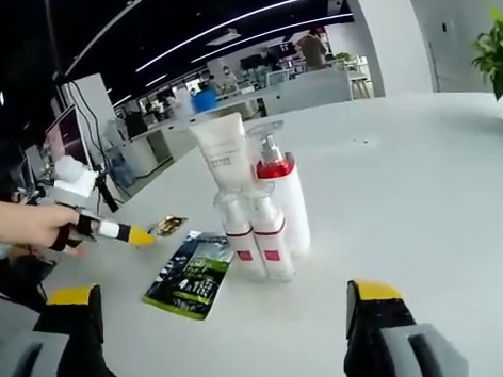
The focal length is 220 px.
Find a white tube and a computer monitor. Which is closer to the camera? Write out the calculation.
White tube: at (221, 137), depth ≈ 23.4 cm
Computer monitor: at (65, 133), depth ≈ 62.8 cm
Depths: 23.4 < 62.8
Closer: white tube
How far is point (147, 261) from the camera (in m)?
0.368
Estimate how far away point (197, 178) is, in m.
0.656
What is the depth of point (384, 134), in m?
0.468
